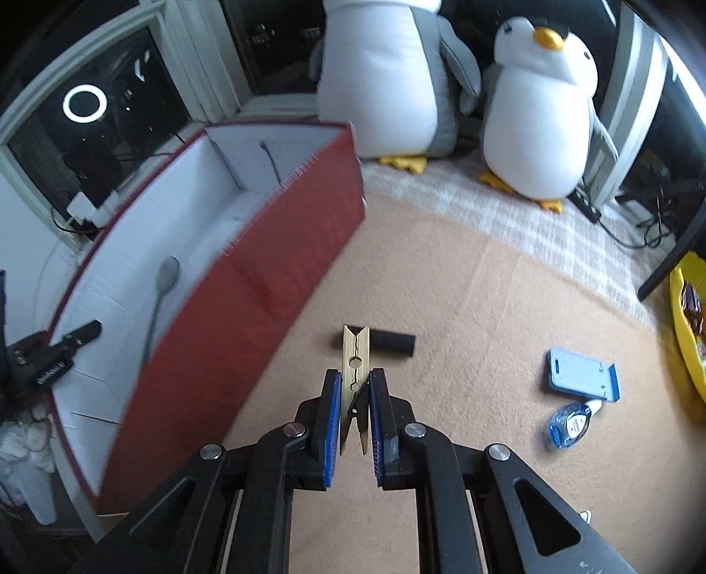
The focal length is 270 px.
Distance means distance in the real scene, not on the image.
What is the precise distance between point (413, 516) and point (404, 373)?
0.343ft

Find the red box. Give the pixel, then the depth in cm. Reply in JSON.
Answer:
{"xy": [274, 283], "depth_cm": 16.8}

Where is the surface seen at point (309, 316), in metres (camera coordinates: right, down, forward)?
(-0.035, 0.008, 0.215)

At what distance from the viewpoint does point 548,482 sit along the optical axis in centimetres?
13.1

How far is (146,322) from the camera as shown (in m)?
0.235

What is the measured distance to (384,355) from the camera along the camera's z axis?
194mm

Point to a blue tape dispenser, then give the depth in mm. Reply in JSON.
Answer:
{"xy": [572, 420], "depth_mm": 134}

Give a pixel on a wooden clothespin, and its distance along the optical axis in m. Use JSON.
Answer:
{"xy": [355, 353], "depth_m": 0.120}

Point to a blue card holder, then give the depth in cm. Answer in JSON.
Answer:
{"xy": [583, 373], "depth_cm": 15.2}

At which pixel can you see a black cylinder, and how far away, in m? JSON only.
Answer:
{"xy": [391, 345], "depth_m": 0.184}

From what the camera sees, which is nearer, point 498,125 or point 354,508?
point 354,508

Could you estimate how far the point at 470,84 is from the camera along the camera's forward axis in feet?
0.606

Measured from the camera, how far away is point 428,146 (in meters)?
0.259

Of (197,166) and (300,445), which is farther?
(197,166)

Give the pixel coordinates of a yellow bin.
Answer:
(689, 309)

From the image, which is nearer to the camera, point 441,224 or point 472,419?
point 472,419

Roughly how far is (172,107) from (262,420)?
2.131 ft

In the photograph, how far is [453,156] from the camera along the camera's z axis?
291 millimetres

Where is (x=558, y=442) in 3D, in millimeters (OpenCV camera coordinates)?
(144, 96, 134)

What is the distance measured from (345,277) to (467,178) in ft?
0.619

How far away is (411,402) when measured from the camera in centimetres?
17.7

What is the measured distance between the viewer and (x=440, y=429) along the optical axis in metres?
0.166
